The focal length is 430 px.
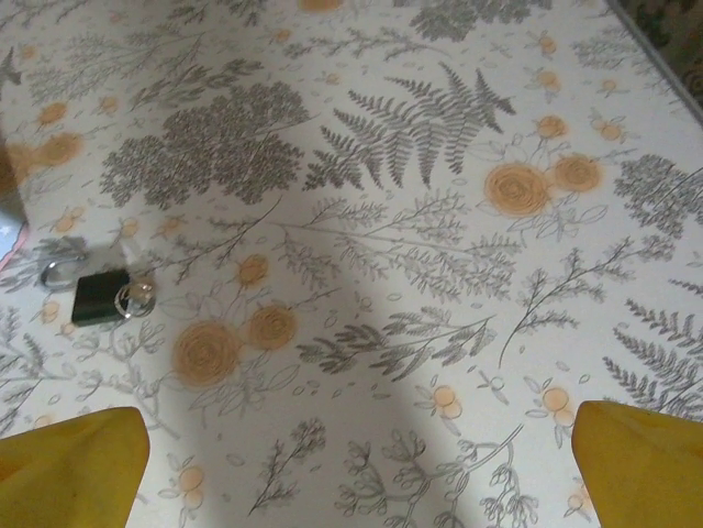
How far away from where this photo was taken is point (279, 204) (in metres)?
0.284

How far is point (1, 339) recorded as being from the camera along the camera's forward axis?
0.261 m

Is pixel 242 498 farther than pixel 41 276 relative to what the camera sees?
No

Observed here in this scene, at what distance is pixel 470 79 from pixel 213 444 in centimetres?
29.6

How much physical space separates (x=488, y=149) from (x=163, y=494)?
0.926ft

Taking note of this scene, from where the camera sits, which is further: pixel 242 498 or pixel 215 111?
pixel 215 111

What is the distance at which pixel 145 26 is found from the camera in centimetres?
36.5

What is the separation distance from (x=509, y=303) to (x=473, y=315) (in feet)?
0.072

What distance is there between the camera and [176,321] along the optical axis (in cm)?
25.7

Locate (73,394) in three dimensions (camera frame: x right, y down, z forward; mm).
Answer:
(-162, 75, 244)

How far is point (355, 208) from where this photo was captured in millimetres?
279

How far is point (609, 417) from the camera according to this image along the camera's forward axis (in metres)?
0.082

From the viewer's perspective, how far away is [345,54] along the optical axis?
334 millimetres

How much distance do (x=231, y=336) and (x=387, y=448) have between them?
0.354 feet

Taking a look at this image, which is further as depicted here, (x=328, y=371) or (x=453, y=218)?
(x=453, y=218)

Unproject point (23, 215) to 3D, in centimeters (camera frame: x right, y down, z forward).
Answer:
(-23.1, -3.4, 29.6)

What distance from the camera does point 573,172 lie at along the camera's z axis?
277 mm
